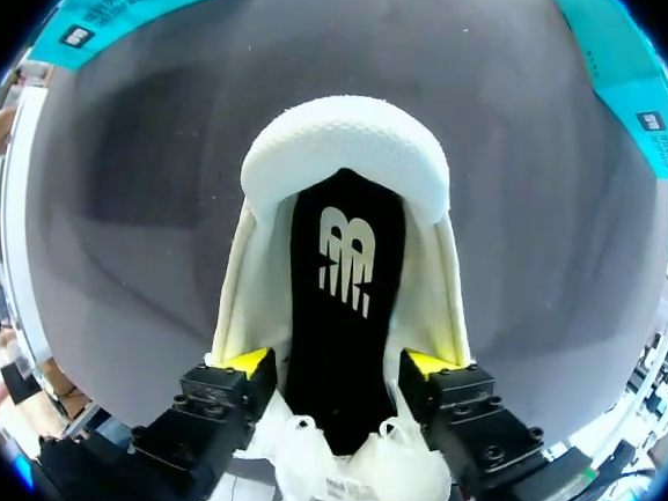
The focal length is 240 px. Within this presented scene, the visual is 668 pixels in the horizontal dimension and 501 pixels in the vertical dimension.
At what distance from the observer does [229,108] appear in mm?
149

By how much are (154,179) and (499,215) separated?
0.283 m

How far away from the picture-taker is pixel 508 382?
18.8 centimetres

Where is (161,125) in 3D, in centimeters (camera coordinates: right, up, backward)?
(-14.9, 11.0, -15.1)

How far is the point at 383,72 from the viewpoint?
14.1cm

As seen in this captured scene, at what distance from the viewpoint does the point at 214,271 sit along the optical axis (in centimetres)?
17.3

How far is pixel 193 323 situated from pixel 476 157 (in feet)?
0.878

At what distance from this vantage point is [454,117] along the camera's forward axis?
0.145 meters

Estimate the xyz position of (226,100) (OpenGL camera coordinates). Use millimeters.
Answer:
(-83, 116, -148)

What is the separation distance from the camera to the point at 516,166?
5.84 inches

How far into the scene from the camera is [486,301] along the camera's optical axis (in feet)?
0.559

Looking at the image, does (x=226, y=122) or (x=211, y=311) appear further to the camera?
(x=211, y=311)

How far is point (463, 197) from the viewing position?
0.156 m

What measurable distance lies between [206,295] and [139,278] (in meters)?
0.084

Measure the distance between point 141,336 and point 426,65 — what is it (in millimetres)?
368

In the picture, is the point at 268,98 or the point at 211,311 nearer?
the point at 268,98

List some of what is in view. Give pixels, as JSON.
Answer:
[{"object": "padded white heel collar", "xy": [345, 145]}, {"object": "black insole", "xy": [345, 278]}]
